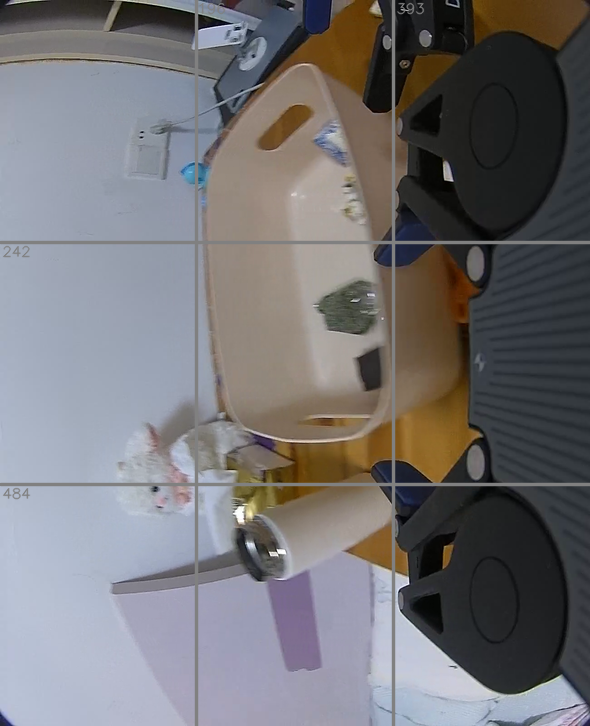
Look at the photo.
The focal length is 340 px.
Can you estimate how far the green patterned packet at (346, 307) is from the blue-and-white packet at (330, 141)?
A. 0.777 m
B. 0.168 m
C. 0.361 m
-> B
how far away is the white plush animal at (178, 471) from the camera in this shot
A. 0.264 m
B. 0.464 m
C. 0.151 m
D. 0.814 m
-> B
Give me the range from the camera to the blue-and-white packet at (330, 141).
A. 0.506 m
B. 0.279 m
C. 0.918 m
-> B
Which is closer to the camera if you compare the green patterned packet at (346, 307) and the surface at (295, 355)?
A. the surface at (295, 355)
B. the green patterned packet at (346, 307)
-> B
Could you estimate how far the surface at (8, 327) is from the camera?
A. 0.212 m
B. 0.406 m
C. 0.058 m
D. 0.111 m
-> B
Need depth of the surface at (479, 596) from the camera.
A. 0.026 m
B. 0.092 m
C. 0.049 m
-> C
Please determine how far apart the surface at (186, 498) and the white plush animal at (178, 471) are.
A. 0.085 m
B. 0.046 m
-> B
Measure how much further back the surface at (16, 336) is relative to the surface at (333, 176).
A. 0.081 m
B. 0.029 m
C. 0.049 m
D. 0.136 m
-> A
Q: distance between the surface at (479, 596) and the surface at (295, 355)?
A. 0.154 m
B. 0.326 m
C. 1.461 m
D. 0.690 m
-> B
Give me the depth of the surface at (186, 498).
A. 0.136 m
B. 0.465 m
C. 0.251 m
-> B
